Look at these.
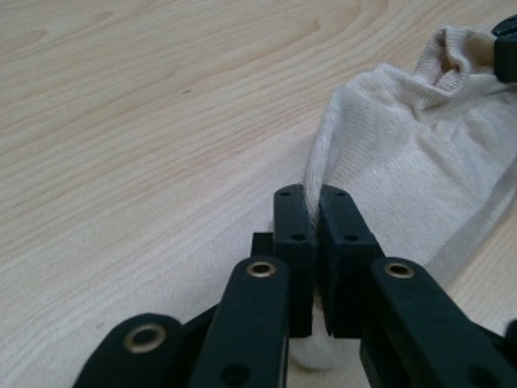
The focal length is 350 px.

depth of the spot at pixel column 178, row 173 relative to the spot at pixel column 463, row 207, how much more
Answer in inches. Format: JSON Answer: {"answer_in": 1.6}
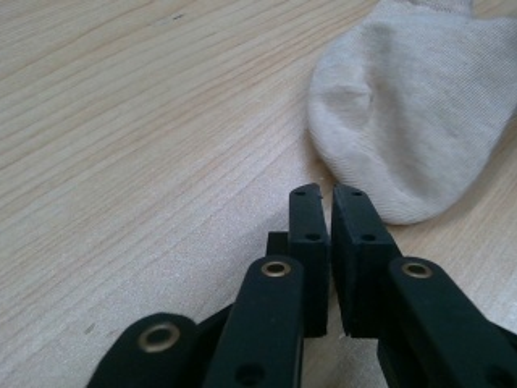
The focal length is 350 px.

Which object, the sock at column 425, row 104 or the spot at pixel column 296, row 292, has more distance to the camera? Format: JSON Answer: {"answer": "sock at column 425, row 104"}
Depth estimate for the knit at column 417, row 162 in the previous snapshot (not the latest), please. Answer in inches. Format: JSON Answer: {"answer_in": 6.2}
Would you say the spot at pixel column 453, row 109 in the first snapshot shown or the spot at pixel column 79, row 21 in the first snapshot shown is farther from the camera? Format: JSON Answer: {"answer": "spot at pixel column 79, row 21 in the first snapshot shown"}
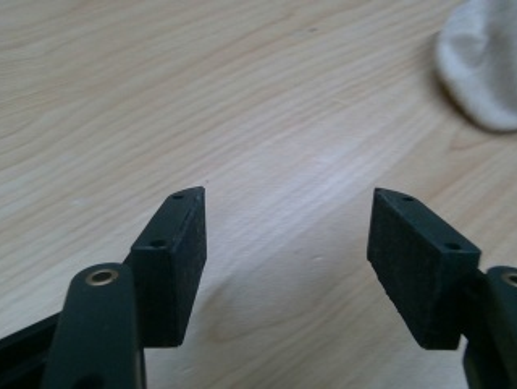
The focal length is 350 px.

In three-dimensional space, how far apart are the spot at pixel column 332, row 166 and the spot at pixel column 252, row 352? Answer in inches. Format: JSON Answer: {"answer_in": 3.2}
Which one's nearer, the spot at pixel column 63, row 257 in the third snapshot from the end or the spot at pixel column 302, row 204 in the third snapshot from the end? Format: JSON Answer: {"answer": "spot at pixel column 302, row 204 in the third snapshot from the end"}
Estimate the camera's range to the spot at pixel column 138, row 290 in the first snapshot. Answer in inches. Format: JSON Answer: {"answer_in": 6.0}
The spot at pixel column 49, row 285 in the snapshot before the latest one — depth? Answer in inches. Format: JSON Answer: {"answer_in": 4.4}
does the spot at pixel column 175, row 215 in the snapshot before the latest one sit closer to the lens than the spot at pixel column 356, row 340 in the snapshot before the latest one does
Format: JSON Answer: {"answer": false}
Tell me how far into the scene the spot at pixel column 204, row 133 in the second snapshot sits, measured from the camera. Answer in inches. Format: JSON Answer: {"answer_in": 5.5}
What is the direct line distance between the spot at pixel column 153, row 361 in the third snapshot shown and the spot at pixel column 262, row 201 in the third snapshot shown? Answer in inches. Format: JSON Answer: {"answer_in": 2.7}
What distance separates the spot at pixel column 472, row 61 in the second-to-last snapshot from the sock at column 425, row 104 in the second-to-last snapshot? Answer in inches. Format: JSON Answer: {"answer_in": 0.9}
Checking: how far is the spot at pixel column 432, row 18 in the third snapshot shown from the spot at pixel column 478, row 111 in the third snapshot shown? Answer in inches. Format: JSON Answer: {"answer_in": 3.5}
